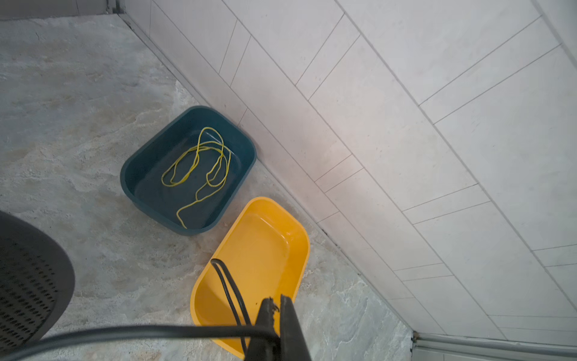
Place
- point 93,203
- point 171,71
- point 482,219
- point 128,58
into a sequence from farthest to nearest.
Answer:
point 171,71 > point 128,58 > point 482,219 > point 93,203

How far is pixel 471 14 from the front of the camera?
248 millimetres

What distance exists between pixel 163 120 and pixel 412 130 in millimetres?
489

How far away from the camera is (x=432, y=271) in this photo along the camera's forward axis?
479 millimetres

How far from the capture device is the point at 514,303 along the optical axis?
415 mm

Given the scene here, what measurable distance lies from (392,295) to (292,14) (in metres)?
0.689

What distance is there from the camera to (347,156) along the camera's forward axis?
433mm

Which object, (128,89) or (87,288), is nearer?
(87,288)

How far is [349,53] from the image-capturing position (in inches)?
13.05

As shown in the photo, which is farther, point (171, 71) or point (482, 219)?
point (171, 71)

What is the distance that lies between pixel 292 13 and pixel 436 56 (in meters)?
0.230

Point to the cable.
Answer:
(239, 296)

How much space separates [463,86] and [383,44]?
12.5 centimetres

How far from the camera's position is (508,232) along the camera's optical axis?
1.159 ft

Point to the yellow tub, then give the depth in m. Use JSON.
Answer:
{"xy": [265, 238], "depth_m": 0.453}

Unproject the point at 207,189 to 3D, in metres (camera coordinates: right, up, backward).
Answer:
(-0.147, 0.008, -0.424)

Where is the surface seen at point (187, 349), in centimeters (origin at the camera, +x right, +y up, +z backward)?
(-14.1, -22.5, -31.6)

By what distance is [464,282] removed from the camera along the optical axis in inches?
17.74

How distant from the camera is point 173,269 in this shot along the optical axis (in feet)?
1.135
